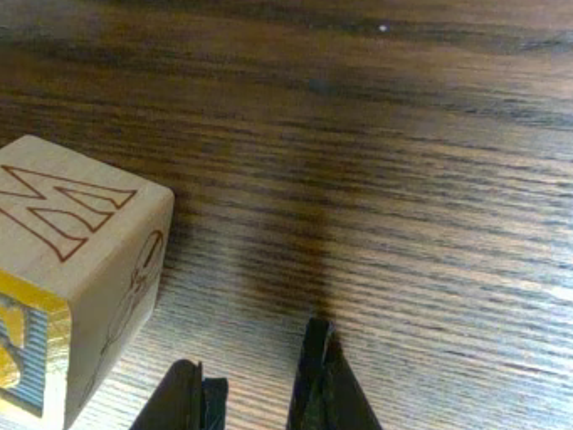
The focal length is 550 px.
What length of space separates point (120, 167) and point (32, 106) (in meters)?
0.018

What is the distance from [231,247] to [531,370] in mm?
50

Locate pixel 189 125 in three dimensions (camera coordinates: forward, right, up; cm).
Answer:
(8.2, -1.5, 1.4)

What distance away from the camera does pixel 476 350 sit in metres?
0.089

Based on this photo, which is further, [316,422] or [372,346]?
[372,346]

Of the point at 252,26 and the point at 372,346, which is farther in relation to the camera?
the point at 372,346

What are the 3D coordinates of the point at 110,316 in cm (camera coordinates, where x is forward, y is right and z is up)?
(7.9, -2.6, -1.5)

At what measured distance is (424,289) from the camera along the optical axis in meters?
0.086

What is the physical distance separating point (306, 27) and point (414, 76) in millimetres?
15

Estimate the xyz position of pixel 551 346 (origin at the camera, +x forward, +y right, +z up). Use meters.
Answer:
(0.085, 0.039, -0.019)

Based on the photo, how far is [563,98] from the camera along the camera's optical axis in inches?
2.69

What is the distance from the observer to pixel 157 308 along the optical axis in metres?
0.103

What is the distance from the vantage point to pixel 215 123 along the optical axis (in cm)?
8.1

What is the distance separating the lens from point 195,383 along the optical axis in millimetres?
79

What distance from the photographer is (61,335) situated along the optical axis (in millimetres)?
67

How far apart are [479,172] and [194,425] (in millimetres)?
49

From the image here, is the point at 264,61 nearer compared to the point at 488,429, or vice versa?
the point at 264,61

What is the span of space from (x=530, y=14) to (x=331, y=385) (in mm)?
54

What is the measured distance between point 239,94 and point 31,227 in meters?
0.035

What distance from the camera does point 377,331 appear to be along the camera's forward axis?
3.63 inches

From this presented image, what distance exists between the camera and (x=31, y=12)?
79 mm
